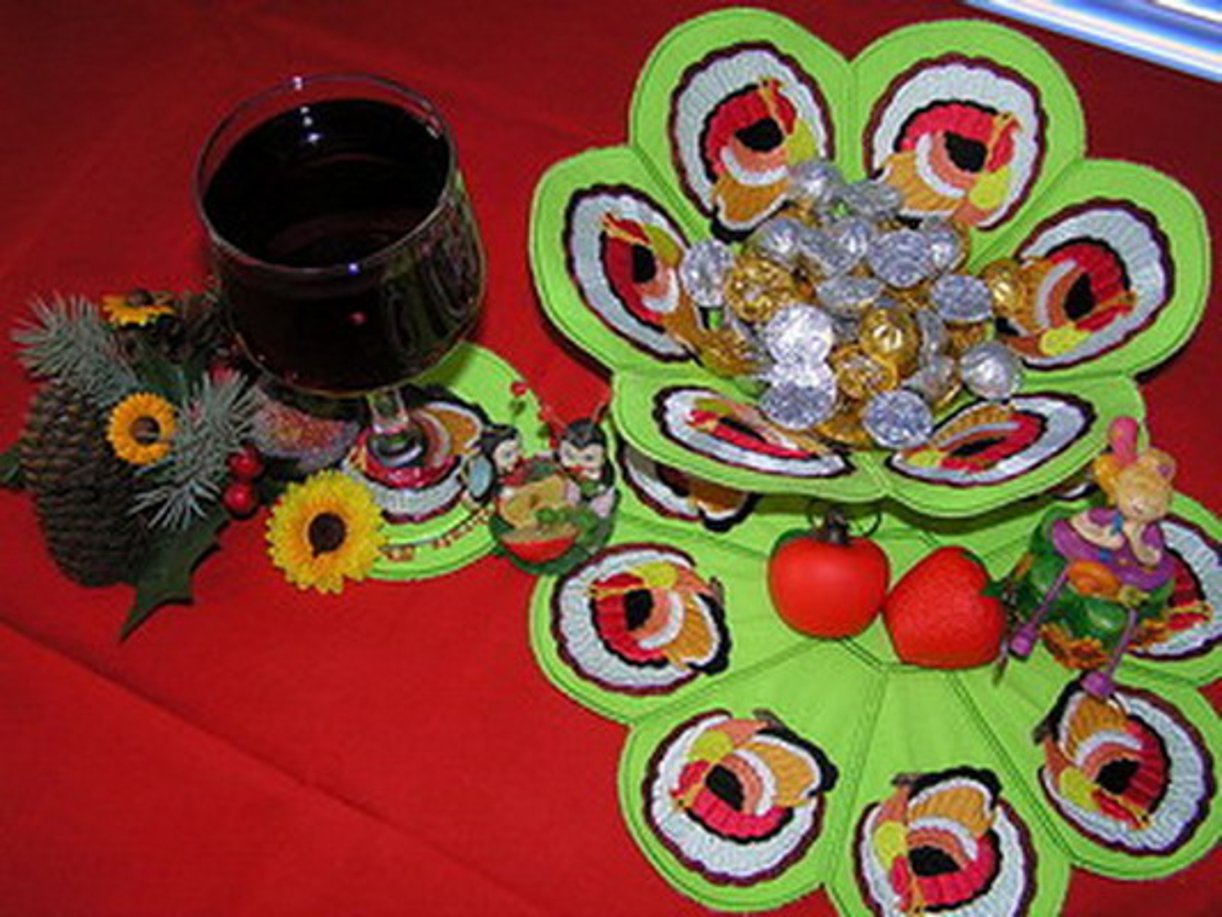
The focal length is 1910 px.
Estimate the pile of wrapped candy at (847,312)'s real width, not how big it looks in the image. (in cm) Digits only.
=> 11.9
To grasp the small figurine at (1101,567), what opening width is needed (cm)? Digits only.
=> 4.7
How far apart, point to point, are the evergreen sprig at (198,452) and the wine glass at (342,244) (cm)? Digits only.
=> 10.5
